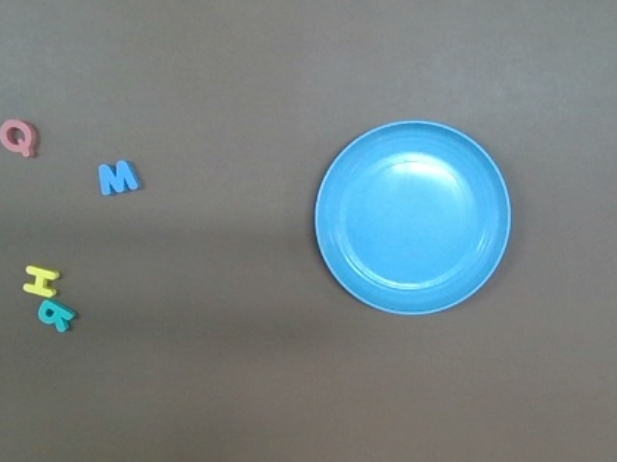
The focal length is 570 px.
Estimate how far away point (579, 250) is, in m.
0.603
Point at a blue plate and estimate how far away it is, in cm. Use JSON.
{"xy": [414, 204], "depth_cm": 58.8}
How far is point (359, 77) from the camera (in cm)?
56.7
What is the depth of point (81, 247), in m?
0.605
